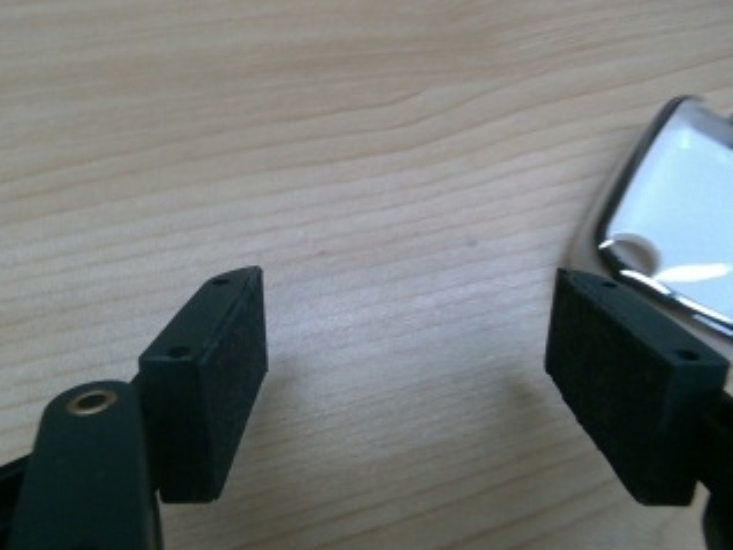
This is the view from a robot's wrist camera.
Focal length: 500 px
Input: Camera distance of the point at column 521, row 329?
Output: Around 11.8 centimetres.
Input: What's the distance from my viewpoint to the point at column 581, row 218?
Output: Around 13.4 centimetres.
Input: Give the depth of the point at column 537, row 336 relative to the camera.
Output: Around 11.8 centimetres.
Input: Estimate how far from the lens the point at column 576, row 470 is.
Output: Around 10.4 centimetres.
